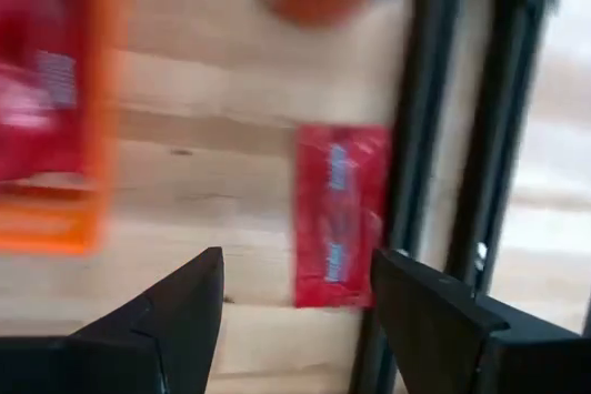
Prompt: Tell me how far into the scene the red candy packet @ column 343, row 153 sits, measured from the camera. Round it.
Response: 8 inches.

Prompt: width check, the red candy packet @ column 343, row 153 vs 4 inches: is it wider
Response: Nope.

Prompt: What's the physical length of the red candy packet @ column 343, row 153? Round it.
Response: 4 inches.

